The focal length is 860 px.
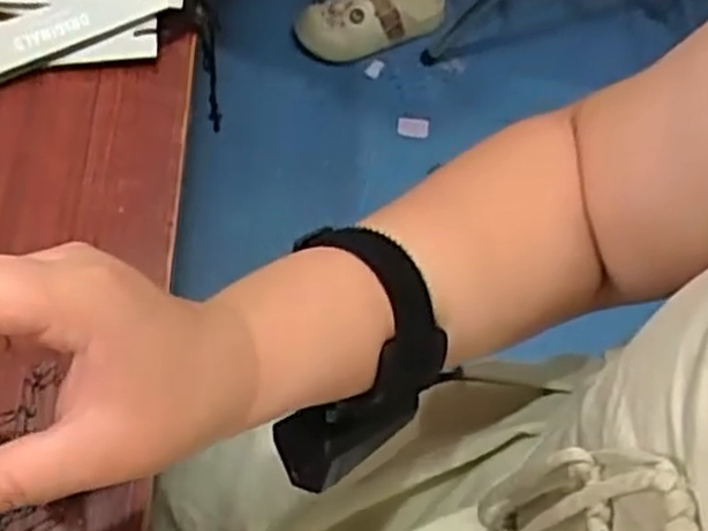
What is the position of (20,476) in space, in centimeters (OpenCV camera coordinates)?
(-10.1, 6.4, 24.4)

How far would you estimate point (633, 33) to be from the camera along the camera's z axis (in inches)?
63.12

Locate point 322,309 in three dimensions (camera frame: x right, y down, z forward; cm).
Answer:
(-1.3, 1.7, 32.9)

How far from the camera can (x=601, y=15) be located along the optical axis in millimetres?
1577

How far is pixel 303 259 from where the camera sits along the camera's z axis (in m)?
0.35

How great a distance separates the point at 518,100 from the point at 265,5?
17.88 inches

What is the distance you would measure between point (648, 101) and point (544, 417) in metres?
0.16

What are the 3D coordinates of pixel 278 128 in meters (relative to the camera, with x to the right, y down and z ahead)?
(-0.122, -0.214, 1.371)

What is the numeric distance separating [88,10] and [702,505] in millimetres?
388

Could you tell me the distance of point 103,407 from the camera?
251mm

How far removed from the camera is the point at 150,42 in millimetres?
473

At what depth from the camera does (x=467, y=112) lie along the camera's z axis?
1.50 m

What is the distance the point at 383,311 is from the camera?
13.41 inches

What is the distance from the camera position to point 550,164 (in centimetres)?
39.5

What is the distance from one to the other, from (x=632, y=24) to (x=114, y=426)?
1518mm

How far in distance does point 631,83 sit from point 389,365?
164 mm

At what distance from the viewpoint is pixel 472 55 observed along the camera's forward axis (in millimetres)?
1490

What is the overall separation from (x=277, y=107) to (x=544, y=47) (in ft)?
1.56
